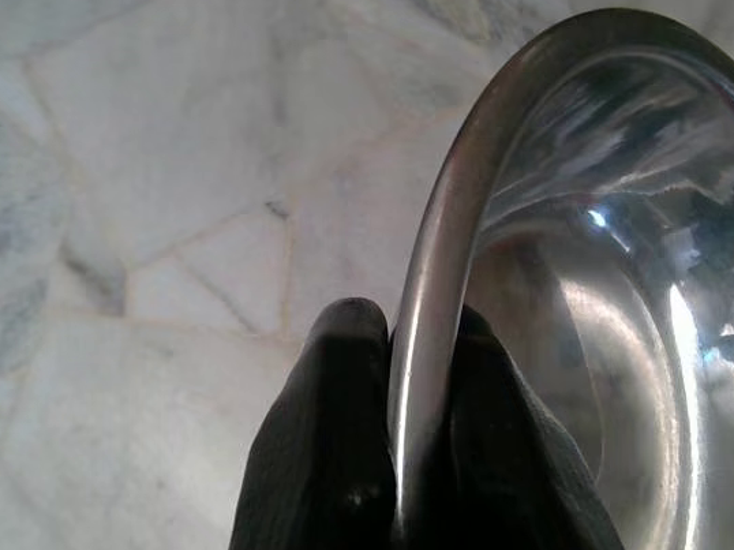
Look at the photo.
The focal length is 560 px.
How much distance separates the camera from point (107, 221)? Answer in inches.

Roughly 27.9 in from the viewpoint.

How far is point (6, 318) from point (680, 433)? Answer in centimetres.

I get 76.3 cm.

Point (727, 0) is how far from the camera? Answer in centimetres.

That's 85.0 cm.

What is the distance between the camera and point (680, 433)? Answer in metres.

I'd estimate 0.169 m.

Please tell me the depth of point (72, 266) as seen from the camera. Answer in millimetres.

Roughly 698 mm.

